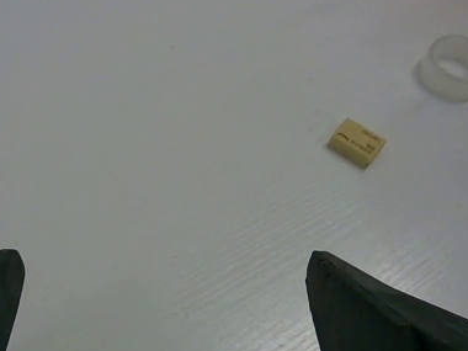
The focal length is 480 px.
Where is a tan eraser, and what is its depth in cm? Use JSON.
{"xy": [354, 142], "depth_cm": 33.2}
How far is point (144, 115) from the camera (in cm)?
36.0
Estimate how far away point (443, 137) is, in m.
0.346
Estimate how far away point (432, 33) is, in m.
0.396
